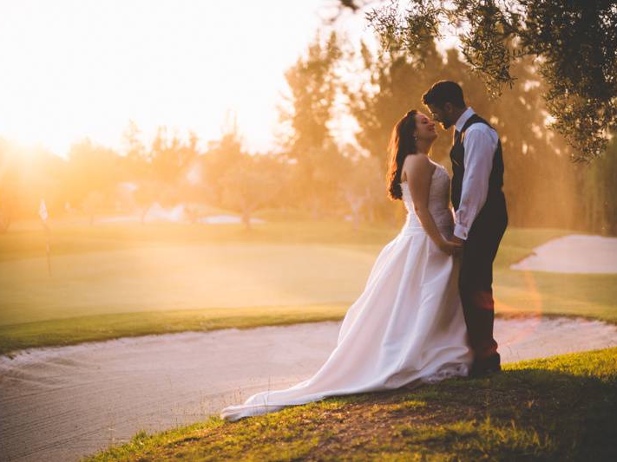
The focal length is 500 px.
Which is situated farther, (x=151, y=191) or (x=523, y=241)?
(x=151, y=191)

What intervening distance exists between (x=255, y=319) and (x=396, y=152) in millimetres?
6121

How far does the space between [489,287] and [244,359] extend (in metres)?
4.55

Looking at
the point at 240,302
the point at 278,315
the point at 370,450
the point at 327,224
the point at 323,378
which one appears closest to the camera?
the point at 370,450

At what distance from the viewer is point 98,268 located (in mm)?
20774

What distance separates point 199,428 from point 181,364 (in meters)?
3.28

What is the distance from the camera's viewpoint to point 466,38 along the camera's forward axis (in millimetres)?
5710

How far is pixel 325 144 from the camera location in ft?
135

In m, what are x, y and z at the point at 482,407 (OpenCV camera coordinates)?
(1.36, 1.39, 3.89)

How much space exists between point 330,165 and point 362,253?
54.9 ft

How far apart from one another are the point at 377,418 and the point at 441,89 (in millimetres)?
3073

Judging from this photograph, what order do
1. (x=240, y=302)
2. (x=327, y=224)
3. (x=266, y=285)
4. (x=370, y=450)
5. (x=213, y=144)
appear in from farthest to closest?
(x=213, y=144), (x=327, y=224), (x=266, y=285), (x=240, y=302), (x=370, y=450)

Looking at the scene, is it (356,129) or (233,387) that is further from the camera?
(356,129)

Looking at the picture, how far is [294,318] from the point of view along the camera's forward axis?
401 inches

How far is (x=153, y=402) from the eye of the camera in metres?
6.09

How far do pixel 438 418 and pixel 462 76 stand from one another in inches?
890

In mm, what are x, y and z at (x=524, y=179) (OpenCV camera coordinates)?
(13687, -3244, 31416)

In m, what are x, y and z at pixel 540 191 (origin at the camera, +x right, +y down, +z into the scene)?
(17.47, -3.01, 37.39)

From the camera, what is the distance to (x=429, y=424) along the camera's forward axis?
369 cm

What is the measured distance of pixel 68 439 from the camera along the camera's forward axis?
16.8ft

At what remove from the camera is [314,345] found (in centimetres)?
872

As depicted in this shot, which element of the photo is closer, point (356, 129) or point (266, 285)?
point (266, 285)

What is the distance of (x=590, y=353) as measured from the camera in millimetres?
5796
